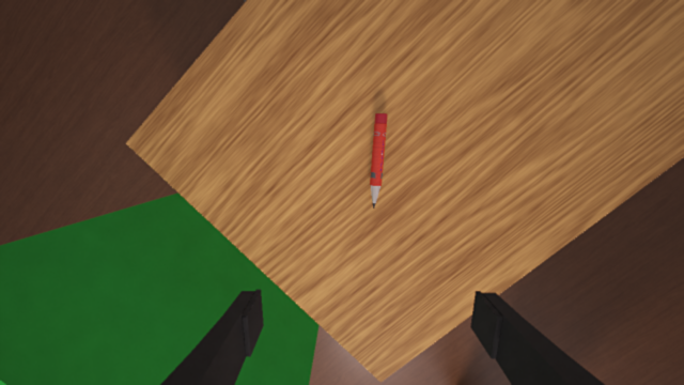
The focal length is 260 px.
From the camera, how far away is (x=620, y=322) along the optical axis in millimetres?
1237

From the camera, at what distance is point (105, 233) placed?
1.768 feet

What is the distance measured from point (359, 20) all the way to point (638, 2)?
1.257ft

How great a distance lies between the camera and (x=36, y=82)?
1.109 meters

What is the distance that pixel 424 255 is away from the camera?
43.5 cm

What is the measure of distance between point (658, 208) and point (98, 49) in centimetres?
249.5

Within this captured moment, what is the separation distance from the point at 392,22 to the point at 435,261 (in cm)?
37.6

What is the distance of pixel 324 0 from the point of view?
0.366 metres

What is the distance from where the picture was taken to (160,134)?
410mm

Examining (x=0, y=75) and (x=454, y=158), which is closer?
(x=454, y=158)

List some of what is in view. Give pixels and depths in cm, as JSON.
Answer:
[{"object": "marker", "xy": [377, 154], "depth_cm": 38.6}]

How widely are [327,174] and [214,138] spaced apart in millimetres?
189

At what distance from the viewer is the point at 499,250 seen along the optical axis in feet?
1.407

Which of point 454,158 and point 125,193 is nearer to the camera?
point 454,158

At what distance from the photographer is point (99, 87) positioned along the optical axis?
3.622ft

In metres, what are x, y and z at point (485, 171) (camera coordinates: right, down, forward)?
(0.226, -0.033, 0.405)

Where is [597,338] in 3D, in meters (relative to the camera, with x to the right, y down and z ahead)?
(1.252, 0.713, 1.257)

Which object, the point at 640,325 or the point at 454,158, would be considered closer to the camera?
the point at 454,158
